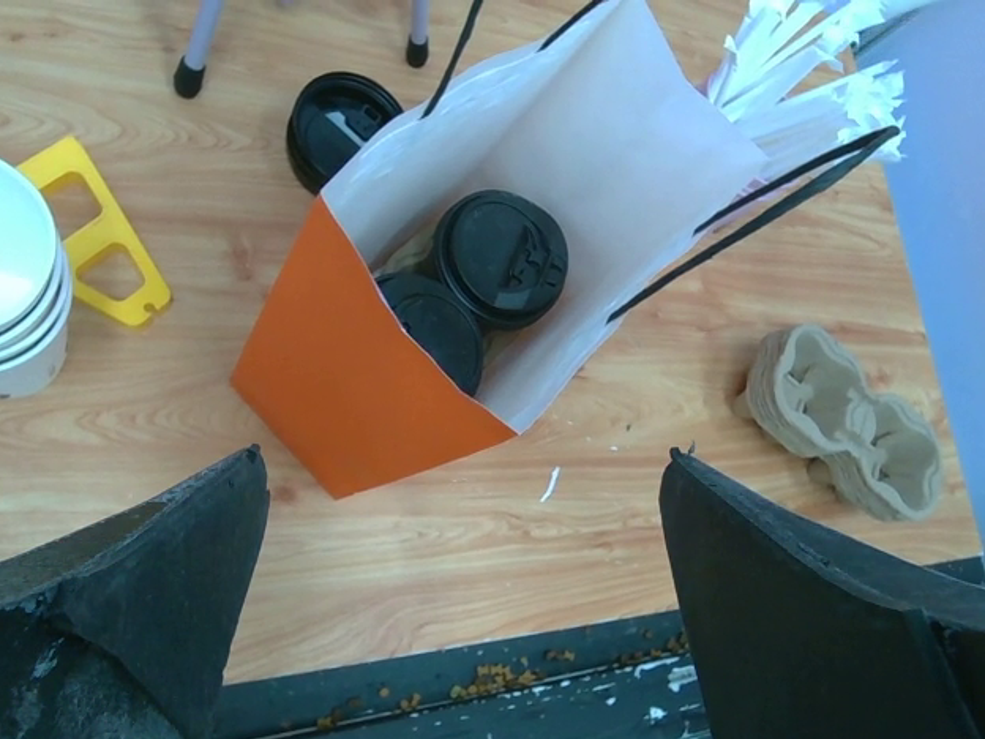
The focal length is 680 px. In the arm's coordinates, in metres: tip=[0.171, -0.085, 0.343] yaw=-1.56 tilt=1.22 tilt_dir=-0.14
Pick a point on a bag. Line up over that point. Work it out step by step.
Bag: pixel (576, 125)
Spot straight below the gripper: (262, 551)
Gap right in the image ≈ 0.126 m
Gap up in the image ≈ 0.228 m
Image right, in the arm's axes = (cos(yaw), sin(yaw)) = (cos(-1.56), sin(-1.56)) = (0.011, -1.000)
Image up, in the arm's axes = (-sin(yaw), cos(yaw)) = (1.000, 0.011)
Move = gap right * image right + gap up * image up = 0.126 * (0.011, -1.000) + 0.228 * (1.000, 0.011) = (0.229, -0.123) m
Goal = tip + move = (0.171, -0.085) + (0.229, -0.123) = (0.400, -0.208) m
Distance to move = sqrt(0.229^2 + (-0.123)^2) = 0.260 m
Lined up to begin with (within 0.02 m)? 0.260 >= 0.02, so no
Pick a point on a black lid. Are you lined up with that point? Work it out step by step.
Black lid: pixel (343, 109)
Spot straight below the gripper: (262, 551)
Gap right in the image ≈ 0.023 m
Gap up in the image ≈ 0.324 m
Image right, in the arm's axes = (cos(yaw), sin(yaw)) = (cos(-1.56), sin(-1.56)) = (0.011, -1.000)
Image up, in the arm's axes = (-sin(yaw), cos(yaw)) = (1.000, 0.011)
Move = gap right * image right + gap up * image up = 0.023 * (0.011, -1.000) + 0.324 * (1.000, 0.011) = (0.324, -0.019) m
Goal = tip + move = (0.171, -0.085) + (0.324, -0.019) = (0.495, -0.104) m
Distance to move = sqrt(0.324^2 + (-0.019)^2) = 0.325 m
Lined up (within 0.02 m)? 0.325 >= 0.02, so no
